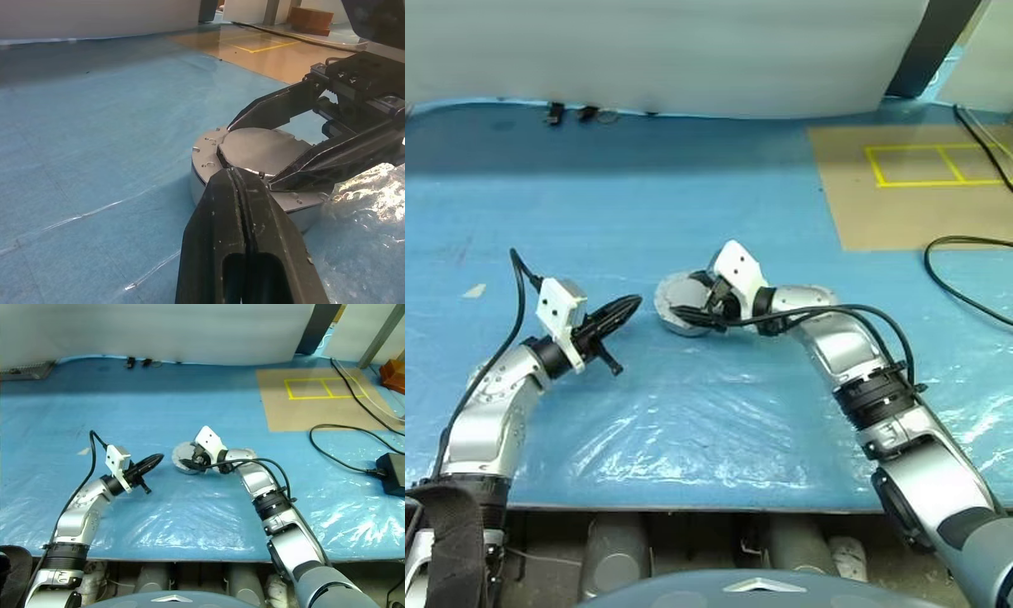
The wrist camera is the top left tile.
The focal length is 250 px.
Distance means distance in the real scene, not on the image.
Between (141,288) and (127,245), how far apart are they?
29mm

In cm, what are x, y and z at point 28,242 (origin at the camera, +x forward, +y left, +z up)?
(14.7, 10.5, -5.2)

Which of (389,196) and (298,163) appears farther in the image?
(389,196)

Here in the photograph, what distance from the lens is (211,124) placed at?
11.12 inches

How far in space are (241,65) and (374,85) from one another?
1.199 ft

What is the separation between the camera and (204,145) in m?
0.17

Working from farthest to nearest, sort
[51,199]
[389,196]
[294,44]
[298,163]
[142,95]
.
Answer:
1. [294,44]
2. [142,95]
3. [389,196]
4. [51,199]
5. [298,163]

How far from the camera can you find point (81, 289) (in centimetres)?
12.9

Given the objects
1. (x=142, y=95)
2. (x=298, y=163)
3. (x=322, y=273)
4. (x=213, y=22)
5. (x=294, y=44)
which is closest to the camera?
(x=298, y=163)

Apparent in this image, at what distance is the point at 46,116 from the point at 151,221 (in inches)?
7.69

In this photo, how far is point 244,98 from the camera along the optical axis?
0.35 metres

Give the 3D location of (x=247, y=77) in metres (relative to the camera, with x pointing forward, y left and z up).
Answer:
(0.428, -0.076, 0.137)

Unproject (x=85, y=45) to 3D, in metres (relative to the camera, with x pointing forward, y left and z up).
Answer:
(0.504, 0.243, 0.228)

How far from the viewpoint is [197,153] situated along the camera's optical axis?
0.549 ft

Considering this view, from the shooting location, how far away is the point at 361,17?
13.6cm

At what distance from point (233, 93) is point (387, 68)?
23.4cm

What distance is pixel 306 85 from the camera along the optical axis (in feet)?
0.57

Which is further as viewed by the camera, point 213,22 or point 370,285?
point 213,22

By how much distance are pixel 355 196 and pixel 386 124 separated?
0.309 feet

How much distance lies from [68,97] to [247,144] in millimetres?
260

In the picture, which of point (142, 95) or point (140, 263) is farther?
point (142, 95)

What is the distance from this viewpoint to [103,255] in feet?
0.47

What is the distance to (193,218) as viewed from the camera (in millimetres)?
76
